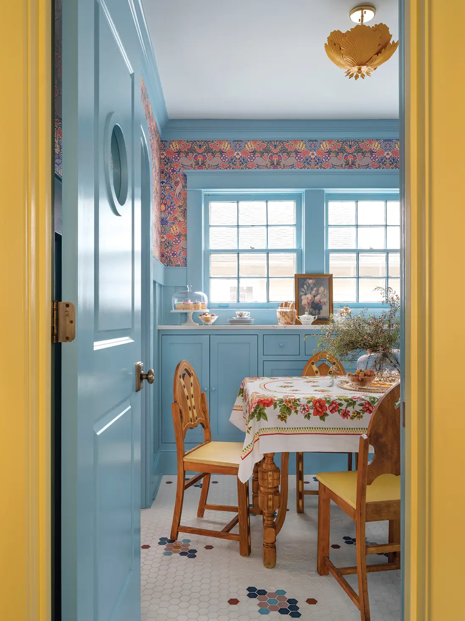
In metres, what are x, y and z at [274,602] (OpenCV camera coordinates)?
(0.19, 1.28, 1.97)

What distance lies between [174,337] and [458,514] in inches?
118

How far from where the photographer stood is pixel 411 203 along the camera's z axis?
910 millimetres

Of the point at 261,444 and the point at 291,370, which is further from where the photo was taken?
the point at 291,370

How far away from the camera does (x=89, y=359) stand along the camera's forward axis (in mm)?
1114

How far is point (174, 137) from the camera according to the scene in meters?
4.18

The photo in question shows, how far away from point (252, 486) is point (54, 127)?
2.40 m

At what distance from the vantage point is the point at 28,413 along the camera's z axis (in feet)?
2.88

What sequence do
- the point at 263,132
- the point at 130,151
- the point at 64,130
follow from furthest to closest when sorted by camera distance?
the point at 263,132 → the point at 130,151 → the point at 64,130

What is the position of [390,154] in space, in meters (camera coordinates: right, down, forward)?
(1.49, -1.47, 4.25)

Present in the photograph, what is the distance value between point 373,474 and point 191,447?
221 cm

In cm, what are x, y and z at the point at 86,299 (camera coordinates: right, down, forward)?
(-35, -3, 109)

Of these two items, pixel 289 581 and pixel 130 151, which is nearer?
pixel 130 151

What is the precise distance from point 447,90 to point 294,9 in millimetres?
2188

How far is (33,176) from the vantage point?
89 cm

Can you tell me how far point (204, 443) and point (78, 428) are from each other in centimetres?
185

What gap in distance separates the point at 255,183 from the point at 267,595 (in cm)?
332

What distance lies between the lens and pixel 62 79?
102cm

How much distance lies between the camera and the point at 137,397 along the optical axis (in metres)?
1.71

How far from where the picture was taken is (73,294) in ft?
3.32

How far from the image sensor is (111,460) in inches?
52.5

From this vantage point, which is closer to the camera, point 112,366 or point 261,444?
point 112,366

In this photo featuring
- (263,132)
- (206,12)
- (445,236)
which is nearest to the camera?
(445,236)
